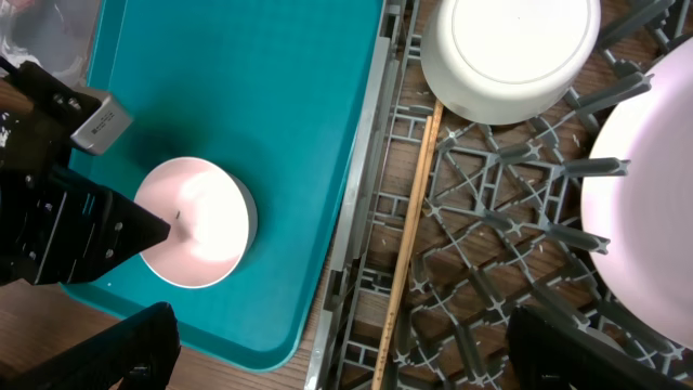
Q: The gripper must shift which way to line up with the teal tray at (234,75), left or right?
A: left
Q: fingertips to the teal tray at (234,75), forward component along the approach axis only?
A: 30.2 centimetres
